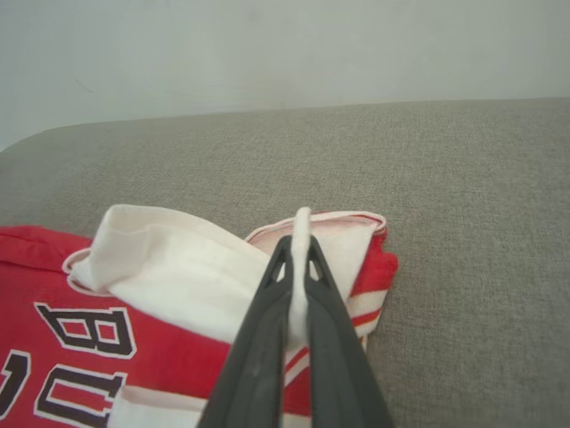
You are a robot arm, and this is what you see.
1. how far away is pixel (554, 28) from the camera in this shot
31.5 cm.
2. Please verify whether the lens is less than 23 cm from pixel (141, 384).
Yep.
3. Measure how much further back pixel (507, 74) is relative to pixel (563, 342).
25.8 cm.
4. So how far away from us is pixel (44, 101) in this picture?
72.2 cm.
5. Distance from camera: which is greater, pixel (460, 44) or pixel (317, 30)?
Pixel (317, 30).
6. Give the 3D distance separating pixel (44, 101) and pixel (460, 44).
85.3 cm.
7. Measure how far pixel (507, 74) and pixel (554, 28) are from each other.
6.2 cm.
